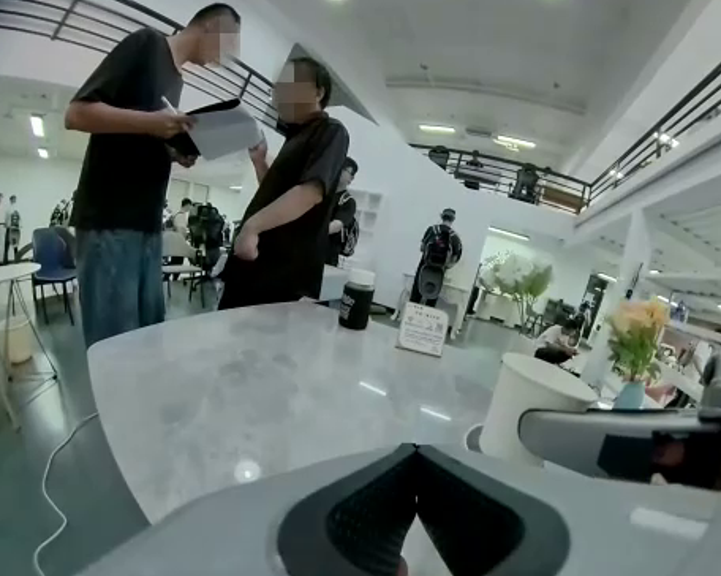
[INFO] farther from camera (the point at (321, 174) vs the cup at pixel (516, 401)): point at (321, 174)
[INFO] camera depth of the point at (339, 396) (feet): 1.1
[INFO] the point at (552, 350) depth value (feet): 7.6
